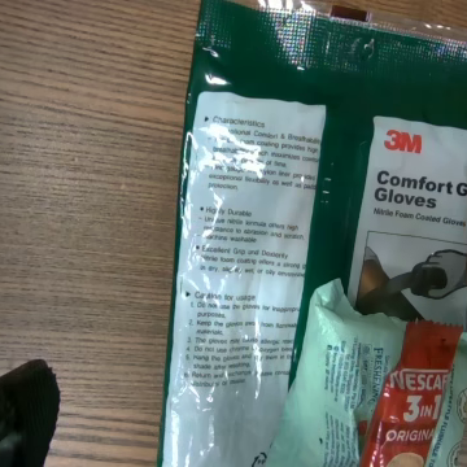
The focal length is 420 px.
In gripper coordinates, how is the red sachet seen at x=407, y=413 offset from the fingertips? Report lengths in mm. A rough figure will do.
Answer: 42mm to the right, then 35mm down, then 23mm forward
